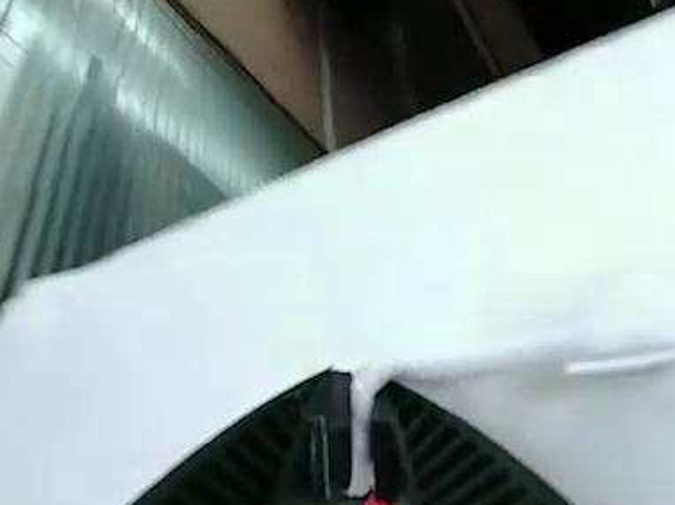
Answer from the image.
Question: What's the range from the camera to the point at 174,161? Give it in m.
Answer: 1.147 m

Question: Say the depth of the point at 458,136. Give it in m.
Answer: 0.512 m

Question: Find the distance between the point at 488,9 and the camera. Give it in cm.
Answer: 148.1 cm

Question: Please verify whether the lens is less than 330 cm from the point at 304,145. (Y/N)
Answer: Y

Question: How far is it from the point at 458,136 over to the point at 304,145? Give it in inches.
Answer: 42.2 in

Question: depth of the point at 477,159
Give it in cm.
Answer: 49.3 cm

